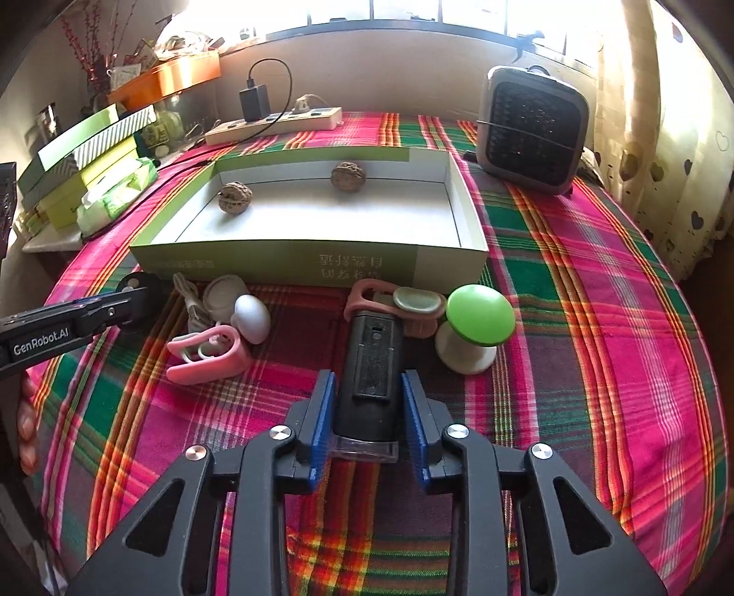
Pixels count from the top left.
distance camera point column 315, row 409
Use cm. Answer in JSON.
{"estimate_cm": 9.0}

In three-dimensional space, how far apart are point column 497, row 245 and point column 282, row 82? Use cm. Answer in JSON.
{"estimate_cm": 61.2}

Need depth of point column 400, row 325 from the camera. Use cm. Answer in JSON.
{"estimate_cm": 12.9}

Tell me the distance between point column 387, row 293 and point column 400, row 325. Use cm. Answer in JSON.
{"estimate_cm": 2.0}

